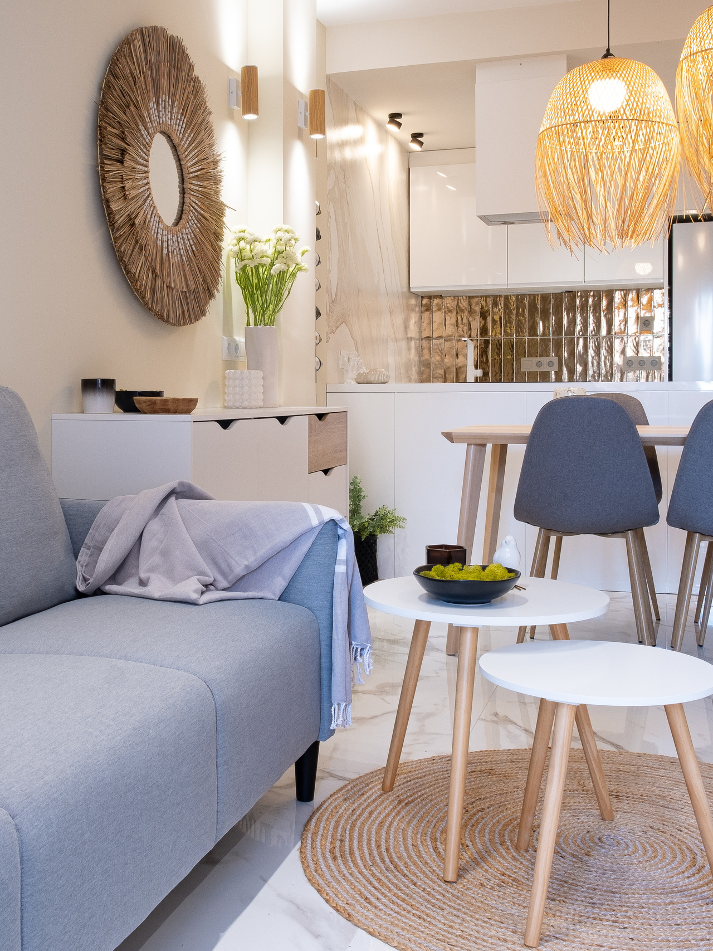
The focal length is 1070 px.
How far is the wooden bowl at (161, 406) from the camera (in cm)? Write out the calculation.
Endpoints: (135, 405), (196, 405)
Actual span ≈ 16.5 cm
Span in pixels = 196 - 135 = 61 px
Depth = focal length × actual span / span in pixels = 1070 × 16.5 / 61 = 289.4 cm
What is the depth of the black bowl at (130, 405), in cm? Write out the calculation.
Endpoints: (114, 395), (162, 395)
Actual span ≈ 13.5 cm
Span in pixels = 162 - 114 = 48 px
Depth = focal length × actual span / span in pixels = 1070 × 13.5 / 48 = 300.9 cm
